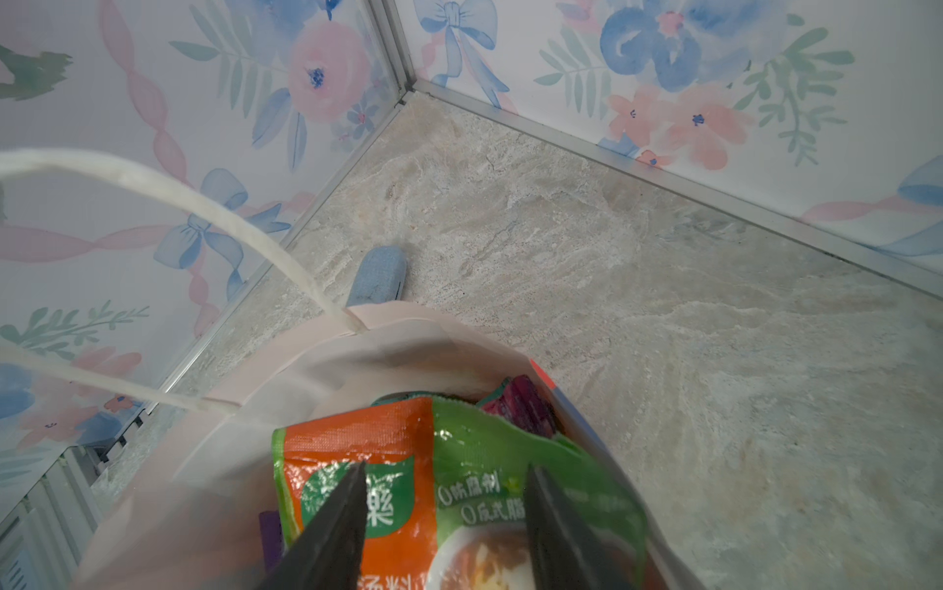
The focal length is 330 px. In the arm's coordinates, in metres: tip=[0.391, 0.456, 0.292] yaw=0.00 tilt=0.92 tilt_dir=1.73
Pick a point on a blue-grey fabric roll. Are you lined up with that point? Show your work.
Blue-grey fabric roll: at (379, 276)
Where the gripper would land, going straight down: (456, 479)
Offset right in the picture ≈ -0.126 m
Offset up in the picture ≈ 0.194 m
Picture right, in the arm's axes = (cos(yaw), sin(yaw)) = (cos(0.00), sin(0.00)) = (1.000, 0.000)
Picture up, in the arm's axes = (-sin(yaw), cos(yaw)) = (0.000, 1.000)
Move = offset right × picture right + offset up × picture up = -0.126 × (1.000, 0.000) + 0.194 × (0.000, 1.000) = (-0.126, 0.194) m
New position = tip + move = (0.391, 0.456) + (-0.126, 0.194) = (0.265, 0.650) m
Length of the move = √((-0.126)² + 0.194²) = 0.231 m
Lined up (within 0.02 m)? 0.231 ≥ 0.02, so no
